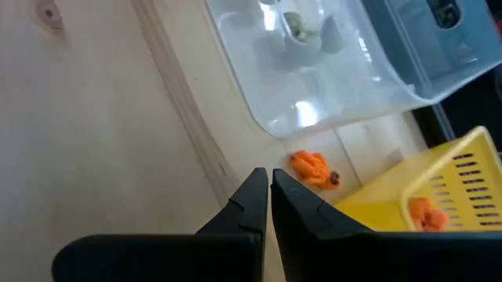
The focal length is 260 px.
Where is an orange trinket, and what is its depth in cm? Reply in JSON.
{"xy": [313, 168], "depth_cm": 15.4}
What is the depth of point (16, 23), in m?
0.100
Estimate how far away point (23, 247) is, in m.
0.084
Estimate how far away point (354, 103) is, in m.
0.212
